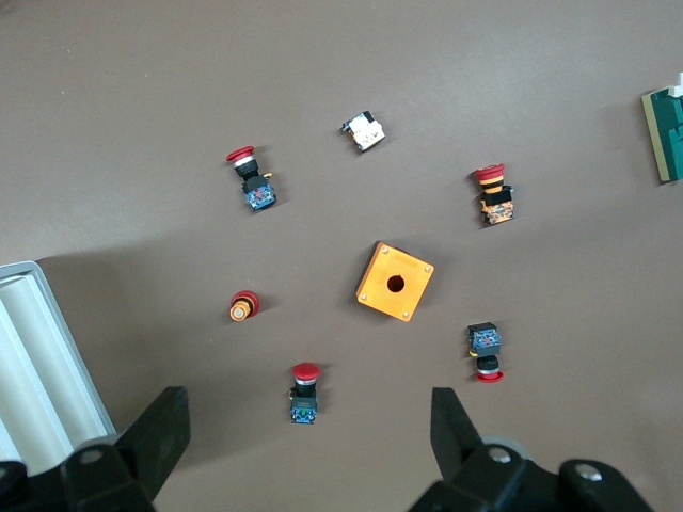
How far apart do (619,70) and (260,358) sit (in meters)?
0.625

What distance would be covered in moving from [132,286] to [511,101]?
0.569 m

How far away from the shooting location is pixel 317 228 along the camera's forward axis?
0.562 metres

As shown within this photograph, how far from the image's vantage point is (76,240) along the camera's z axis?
552 mm

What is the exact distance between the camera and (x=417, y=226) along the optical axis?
22.30 inches

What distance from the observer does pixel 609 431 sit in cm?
62.4

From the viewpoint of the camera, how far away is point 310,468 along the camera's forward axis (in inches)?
24.20

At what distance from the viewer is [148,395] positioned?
588 mm

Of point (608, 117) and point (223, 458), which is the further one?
point (223, 458)

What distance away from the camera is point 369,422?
23.91 inches

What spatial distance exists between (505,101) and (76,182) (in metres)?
0.578

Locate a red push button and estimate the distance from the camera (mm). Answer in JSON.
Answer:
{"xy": [304, 392], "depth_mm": 569}

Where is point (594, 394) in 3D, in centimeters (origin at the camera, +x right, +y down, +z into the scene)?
(37.5, 20.0, 61.4)

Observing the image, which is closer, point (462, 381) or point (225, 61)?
point (225, 61)

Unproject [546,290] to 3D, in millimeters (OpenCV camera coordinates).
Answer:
(289, 43, 587)

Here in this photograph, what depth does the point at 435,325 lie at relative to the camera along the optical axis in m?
0.589

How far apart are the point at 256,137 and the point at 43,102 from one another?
0.274 metres
